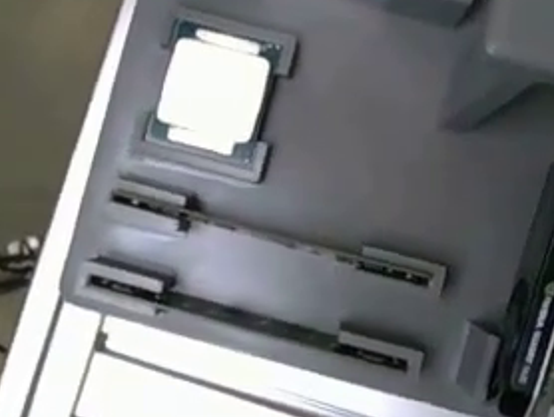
Operator: Find any ram and give the pixel. Not visible? Then just say "skip".
Robot: (266, 238)
Operator: Give a pixel on a grey tray, and its distance along the optical axis in centimetres. Not visible? Then just say "skip".
Robot: (343, 142), 34.3 centimetres
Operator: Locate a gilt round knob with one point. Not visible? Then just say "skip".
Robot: skip
Operator: From this vantage point, how far off is the spot at pixel (274, 124)? Report lengths in centimetres.
Robot: About 34.5 centimetres
Operator: Is the processor chip more than 50 centimetres from where the picture was taken? True or false? Not visible? Then just say "skip".
Robot: False
